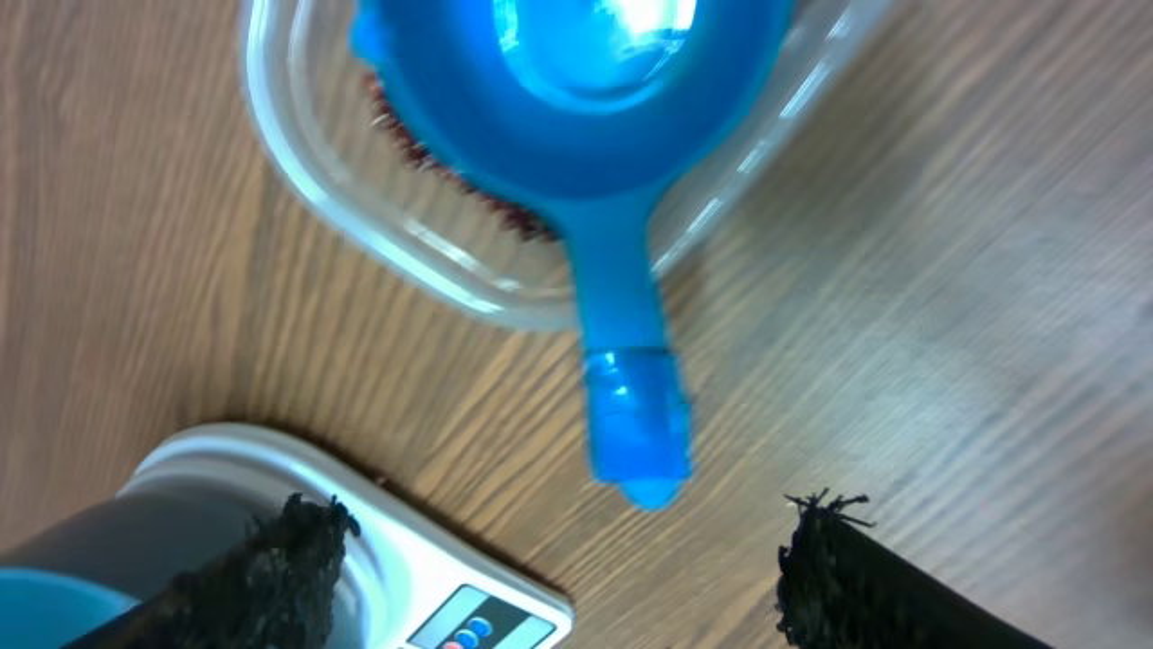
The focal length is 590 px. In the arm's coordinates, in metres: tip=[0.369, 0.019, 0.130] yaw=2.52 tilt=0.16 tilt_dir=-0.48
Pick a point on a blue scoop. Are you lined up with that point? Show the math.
Blue scoop: at (570, 98)
Where the gripper would land: (609, 360)
Offset right in the image ~ -0.018 m
Offset up in the image ~ 0.057 m
Image right, in the arm's axes = (cos(yaw), sin(yaw)) = (cos(2.52), sin(2.52)) = (-0.813, 0.582)
Image up, in the arm's axes = (-sin(yaw), cos(yaw)) = (-0.582, -0.813)
Move = offset right * image right + offset up * image up = -0.018 * (-0.813, 0.582) + 0.057 * (-0.582, -0.813) = (-0.019, -0.057) m
Target = tip + move = (0.369, 0.019) + (-0.019, -0.057) = (0.350, -0.038) m
Distance to move = sqrt((-0.019)**2 + (-0.057)**2) = 0.060 m
Lined up (within 0.02 m)? 0.060 >= 0.02, so no
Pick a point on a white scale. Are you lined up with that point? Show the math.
White scale: at (426, 595)
Where the gripper would land: (609, 360)
Offset right in the image ~ -0.092 m
Offset up in the image ~ -0.175 m
Image right, in the arm's axes = (cos(yaw), sin(yaw)) = (cos(2.52), sin(2.52)) = (-0.813, 0.582)
Image up, in the arm's axes = (-sin(yaw), cos(yaw)) = (-0.582, -0.813)
Move = offset right * image right + offset up * image up = -0.092 * (-0.813, 0.582) + (-0.175) * (-0.582, -0.813) = (0.177, 0.089) m
Target = tip + move = (0.369, 0.019) + (0.177, 0.089) = (0.546, 0.108) m
Distance to move = sqrt(0.177**2 + 0.089**2) = 0.198 m
Lined up (within 0.02 m)? 0.198 >= 0.02, so no
